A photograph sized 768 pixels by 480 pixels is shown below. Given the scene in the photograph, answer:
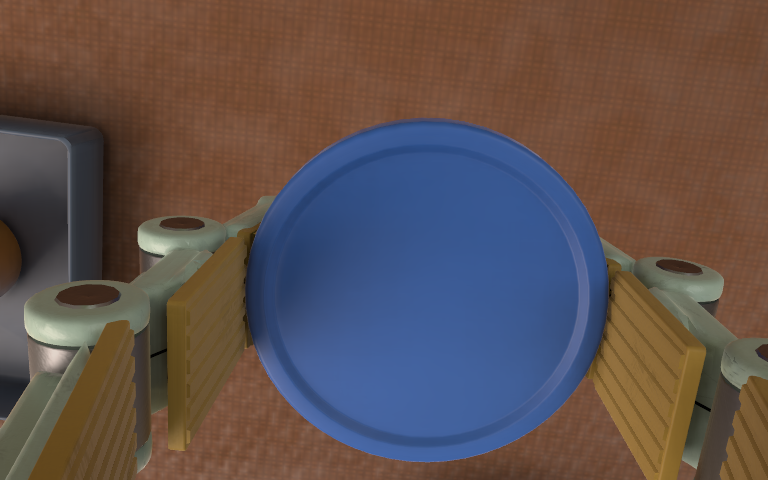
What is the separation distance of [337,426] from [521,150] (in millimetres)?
83

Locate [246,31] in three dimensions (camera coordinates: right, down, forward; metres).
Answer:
(-0.088, -0.133, 0.446)

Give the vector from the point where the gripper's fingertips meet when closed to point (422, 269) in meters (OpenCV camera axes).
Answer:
(-0.001, -0.004, -0.031)

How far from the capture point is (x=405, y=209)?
0.164m

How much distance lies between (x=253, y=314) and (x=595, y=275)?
0.272 feet

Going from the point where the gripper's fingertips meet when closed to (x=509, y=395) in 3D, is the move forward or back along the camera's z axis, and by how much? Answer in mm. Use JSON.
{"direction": "back", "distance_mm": 22}

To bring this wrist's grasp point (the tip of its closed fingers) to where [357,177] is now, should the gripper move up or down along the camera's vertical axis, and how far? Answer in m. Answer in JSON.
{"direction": "up", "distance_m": 0.026}

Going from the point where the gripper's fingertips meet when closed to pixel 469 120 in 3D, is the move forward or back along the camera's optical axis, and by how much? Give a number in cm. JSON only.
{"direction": "forward", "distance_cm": 25.9}

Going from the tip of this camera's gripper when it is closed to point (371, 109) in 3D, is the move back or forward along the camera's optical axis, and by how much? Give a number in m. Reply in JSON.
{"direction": "forward", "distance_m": 0.258}

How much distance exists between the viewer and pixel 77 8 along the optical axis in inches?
17.53

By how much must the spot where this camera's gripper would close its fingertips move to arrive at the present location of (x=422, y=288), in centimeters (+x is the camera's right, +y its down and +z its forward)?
(-0.1, 0.0, -3.0)

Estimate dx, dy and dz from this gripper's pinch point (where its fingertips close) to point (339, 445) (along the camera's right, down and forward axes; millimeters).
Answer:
(-45, 145, 331)

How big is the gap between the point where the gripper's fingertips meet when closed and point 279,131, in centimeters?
28.8

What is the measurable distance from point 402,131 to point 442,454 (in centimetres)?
8.4

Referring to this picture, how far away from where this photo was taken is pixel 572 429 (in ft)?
1.707

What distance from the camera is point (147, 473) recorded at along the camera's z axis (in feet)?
1.779

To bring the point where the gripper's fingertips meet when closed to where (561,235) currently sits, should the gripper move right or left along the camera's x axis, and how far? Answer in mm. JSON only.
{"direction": "right", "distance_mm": 31}

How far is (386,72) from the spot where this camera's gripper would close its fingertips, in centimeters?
27.8

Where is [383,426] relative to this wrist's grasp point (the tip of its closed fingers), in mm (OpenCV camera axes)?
(-11, 37, -19)

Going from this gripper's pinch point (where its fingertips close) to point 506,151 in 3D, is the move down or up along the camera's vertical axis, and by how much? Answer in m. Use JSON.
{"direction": "up", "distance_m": 0.031}
